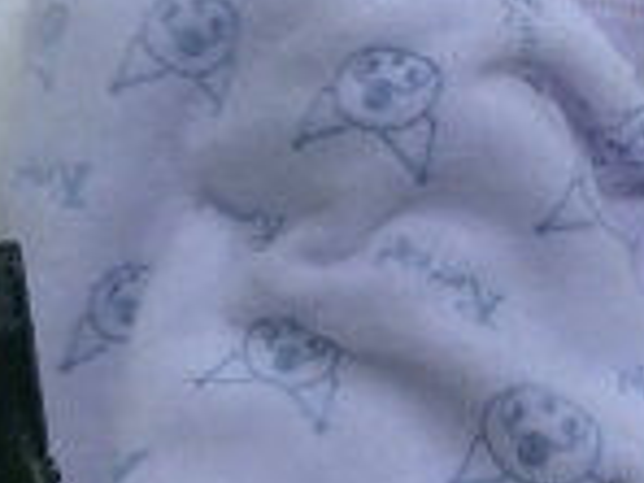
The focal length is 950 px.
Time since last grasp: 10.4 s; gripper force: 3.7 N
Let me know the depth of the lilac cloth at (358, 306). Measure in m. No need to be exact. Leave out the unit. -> 0.18
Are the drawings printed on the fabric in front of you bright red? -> No, the printed drawings are a bluish-grey colour.
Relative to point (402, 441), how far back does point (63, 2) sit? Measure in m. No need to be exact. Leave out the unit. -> 0.06
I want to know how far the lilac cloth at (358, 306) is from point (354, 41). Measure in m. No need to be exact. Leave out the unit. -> 0.05
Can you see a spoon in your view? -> No, there is no spoon in view.
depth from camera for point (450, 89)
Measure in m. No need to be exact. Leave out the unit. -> 0.18
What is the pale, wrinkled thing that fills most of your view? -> It is a piece of soft cloth with a printed pattern.
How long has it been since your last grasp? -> 10.4 seconds
